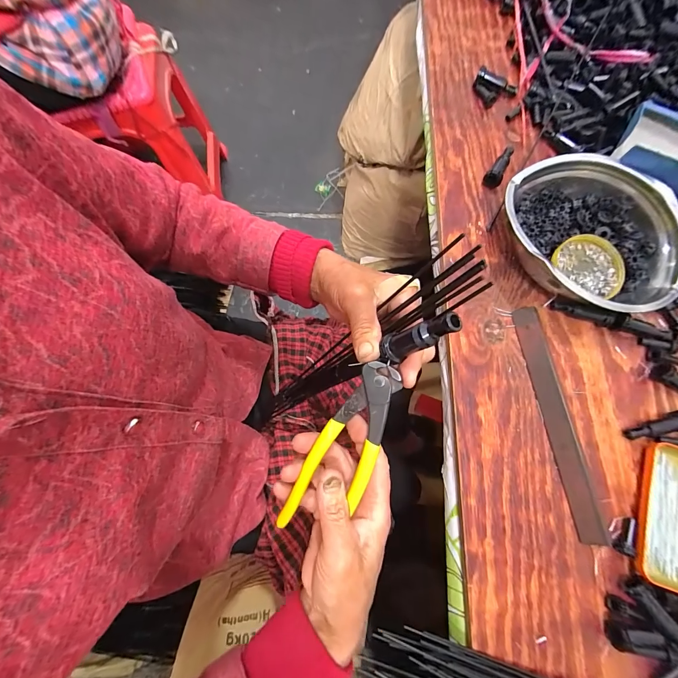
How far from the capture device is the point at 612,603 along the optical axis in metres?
0.339

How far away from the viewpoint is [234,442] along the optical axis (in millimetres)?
392

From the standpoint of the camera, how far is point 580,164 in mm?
417

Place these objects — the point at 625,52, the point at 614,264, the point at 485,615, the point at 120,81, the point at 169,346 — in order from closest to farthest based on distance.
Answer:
the point at 169,346, the point at 485,615, the point at 614,264, the point at 625,52, the point at 120,81

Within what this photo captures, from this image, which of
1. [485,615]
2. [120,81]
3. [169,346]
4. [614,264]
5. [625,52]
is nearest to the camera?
[169,346]

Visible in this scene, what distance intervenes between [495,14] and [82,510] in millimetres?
871

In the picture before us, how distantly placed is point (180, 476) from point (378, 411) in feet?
0.570

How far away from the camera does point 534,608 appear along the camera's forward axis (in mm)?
342

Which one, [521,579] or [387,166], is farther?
[387,166]

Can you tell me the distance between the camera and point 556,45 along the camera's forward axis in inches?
20.55

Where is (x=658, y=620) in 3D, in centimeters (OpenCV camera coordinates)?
(31.6, 27.9, 32.5)

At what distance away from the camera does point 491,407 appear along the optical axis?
0.394 m

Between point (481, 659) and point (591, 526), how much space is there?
0.179 m

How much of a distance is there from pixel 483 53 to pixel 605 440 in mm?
619

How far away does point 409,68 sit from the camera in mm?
807

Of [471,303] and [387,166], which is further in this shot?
[387,166]

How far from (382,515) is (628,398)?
363 millimetres

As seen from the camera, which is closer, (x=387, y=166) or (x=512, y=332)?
(x=512, y=332)

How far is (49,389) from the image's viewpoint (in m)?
0.160

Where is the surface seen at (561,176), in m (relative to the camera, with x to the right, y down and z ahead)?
(0.290, -0.213, 0.433)

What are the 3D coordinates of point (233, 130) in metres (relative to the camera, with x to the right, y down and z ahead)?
(-0.517, -1.023, 1.616)

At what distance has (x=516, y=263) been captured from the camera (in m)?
0.442

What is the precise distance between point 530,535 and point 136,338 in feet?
1.412
